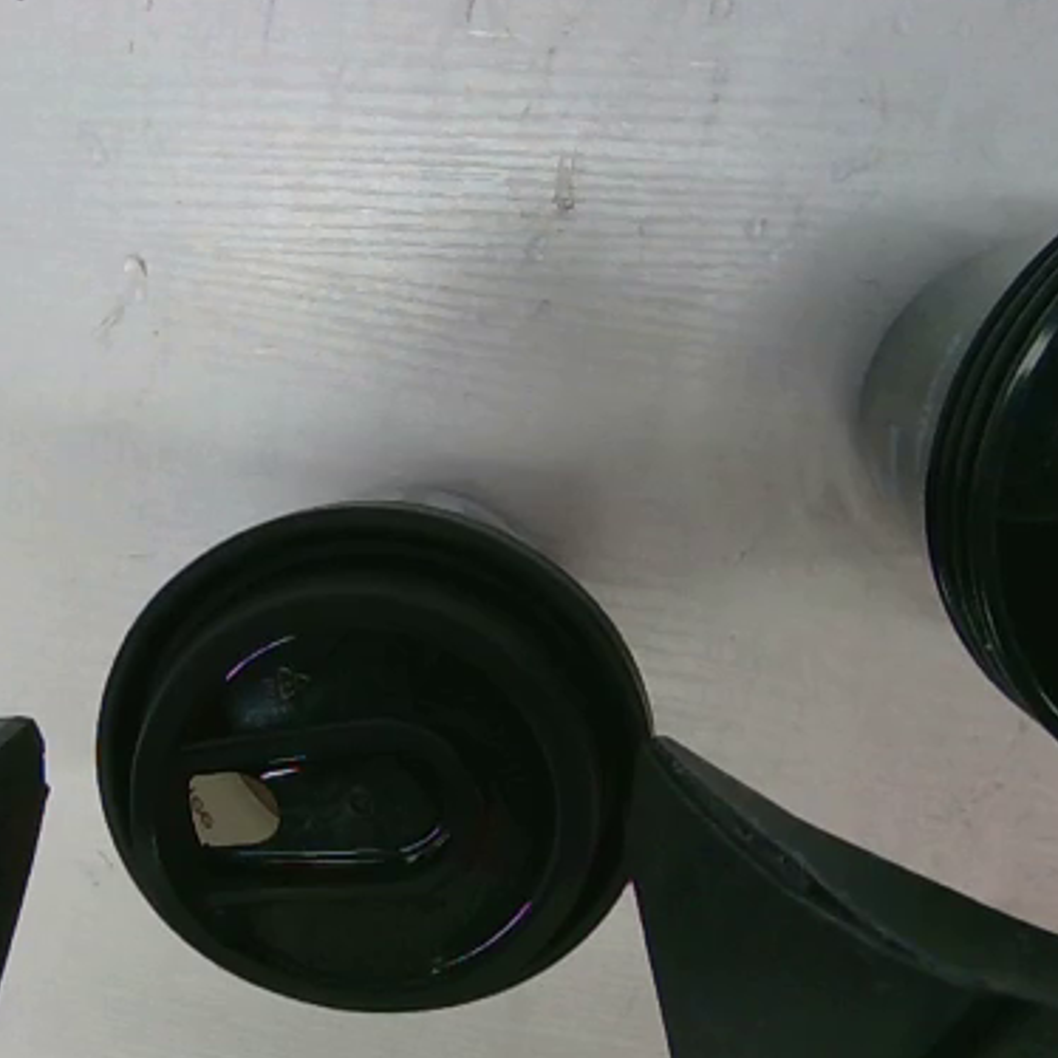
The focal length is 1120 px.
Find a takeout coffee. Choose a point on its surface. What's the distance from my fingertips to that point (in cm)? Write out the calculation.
Where the fingertips would meet: pixel (330, 754), depth ≈ 14.9 cm
Takeout coffee: pixel (369, 793), depth ≈ 16.4 cm
Ahead = object depth - fingertip depth = 16.4 - 14.9 = 1.5 cm
Right of the fingertips ≈ 0.5 cm
Down from the fingertips ≈ 0.7 cm
Distance = sqrt(ahead^2 + right^2 + down^2) = sqrt(1.5^2 + 0.5^2 + 0.7^2) = 1.7 cm
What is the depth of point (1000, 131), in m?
0.221
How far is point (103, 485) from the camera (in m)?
0.271
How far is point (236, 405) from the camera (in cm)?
26.1
